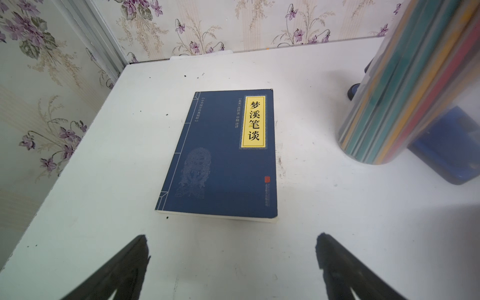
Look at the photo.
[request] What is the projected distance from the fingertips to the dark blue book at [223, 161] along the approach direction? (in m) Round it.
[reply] 0.11 m
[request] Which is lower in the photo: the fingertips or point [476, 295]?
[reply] point [476, 295]
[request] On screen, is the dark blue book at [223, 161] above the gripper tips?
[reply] yes
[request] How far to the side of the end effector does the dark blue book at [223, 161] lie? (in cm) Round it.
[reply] left by 2 cm
